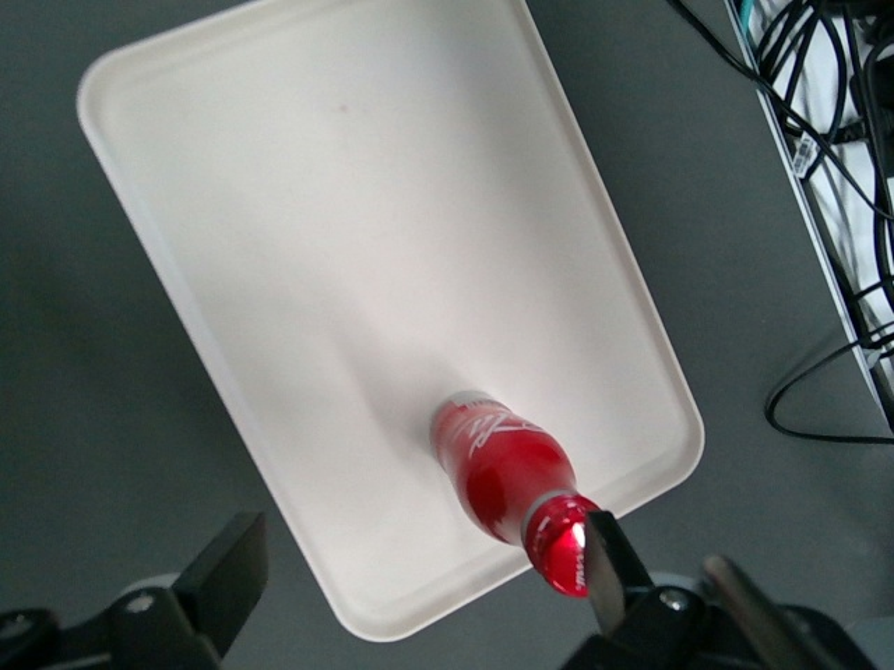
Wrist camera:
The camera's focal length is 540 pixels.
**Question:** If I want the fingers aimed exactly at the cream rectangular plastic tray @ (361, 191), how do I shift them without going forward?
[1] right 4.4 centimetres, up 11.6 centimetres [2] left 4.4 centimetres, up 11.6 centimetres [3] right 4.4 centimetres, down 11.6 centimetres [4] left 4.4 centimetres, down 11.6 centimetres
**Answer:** 2

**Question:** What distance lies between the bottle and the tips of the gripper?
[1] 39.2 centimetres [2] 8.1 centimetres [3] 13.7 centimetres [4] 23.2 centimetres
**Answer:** 2

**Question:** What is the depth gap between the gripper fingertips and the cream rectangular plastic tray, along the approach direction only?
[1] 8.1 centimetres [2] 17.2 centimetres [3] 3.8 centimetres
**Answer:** 2

